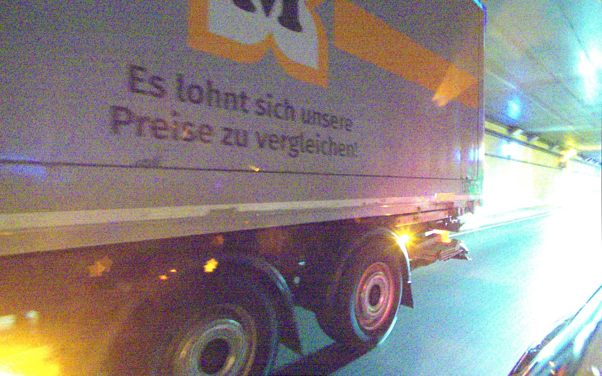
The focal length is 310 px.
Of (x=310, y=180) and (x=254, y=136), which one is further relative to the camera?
(x=310, y=180)

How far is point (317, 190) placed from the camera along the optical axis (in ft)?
7.40

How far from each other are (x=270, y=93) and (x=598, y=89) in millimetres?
13817

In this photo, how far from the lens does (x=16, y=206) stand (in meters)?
1.21

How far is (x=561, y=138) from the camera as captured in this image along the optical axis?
21.4 metres

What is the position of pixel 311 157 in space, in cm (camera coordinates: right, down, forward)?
(10, -18, 219)

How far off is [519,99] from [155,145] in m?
14.5

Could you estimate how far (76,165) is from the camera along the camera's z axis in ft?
4.16

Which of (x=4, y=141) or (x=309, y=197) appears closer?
(x=4, y=141)

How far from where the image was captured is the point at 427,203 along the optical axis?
3.36 meters

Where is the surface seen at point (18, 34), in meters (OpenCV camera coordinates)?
(-1.06, -0.55, 1.19)

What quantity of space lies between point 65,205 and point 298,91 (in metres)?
1.38

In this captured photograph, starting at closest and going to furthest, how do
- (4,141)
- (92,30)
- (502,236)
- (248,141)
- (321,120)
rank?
(4,141), (92,30), (248,141), (321,120), (502,236)

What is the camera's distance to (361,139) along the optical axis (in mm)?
2449

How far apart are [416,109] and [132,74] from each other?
268cm

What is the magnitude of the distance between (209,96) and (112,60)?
45cm

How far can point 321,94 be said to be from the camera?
2211 millimetres

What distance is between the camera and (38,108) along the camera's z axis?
48.8 inches

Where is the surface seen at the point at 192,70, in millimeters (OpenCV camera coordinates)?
(-521, -550, 1559)

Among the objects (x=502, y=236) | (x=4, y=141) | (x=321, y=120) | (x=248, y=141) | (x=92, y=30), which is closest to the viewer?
(x=4, y=141)

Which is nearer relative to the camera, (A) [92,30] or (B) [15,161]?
(B) [15,161]

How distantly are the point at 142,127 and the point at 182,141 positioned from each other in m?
0.19

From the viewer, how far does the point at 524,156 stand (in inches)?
731
